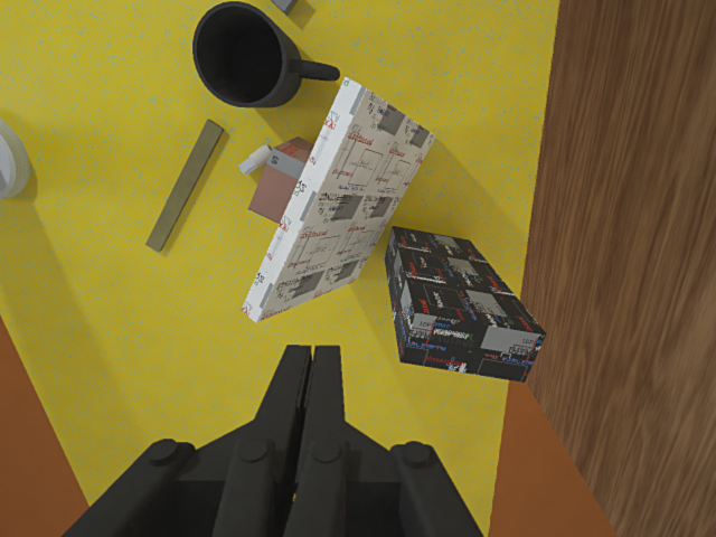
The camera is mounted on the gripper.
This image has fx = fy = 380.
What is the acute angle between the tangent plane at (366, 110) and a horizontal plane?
around 63°
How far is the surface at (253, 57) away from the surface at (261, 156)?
around 8.5 cm
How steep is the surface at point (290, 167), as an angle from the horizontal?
around 0°
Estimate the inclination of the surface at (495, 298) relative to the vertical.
around 0°
